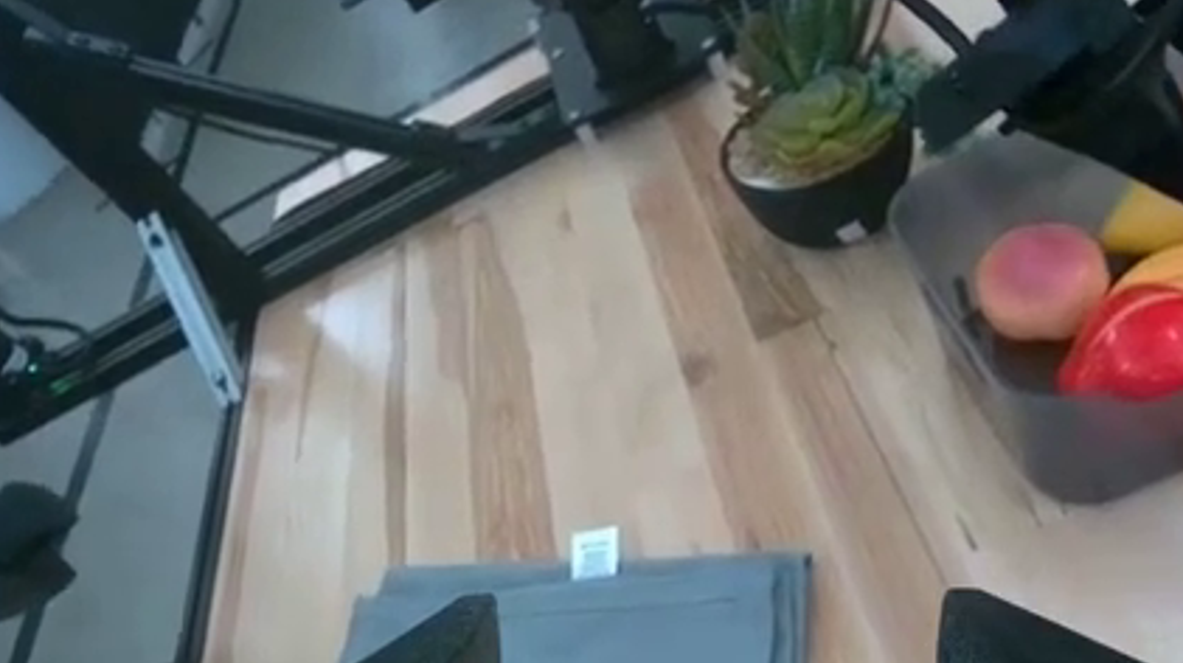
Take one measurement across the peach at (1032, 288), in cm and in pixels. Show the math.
Physical size ≈ 5.3 cm
Edges: (997, 333), (1081, 228)
Size in pixels = √((1081 - 997)² + (333 - 228)²) = 134 px
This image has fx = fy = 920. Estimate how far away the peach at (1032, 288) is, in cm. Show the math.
Depth = focal length × physical size / size in pixels = 920 × 5.3 / 134 = 36.4 cm
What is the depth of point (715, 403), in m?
0.474
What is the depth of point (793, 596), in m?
0.378
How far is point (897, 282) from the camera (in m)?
0.467
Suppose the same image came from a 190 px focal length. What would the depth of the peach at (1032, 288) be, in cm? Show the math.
Depth = focal length × physical size / size in pixels = 190 × 5.3 / 134 = 7.5 cm
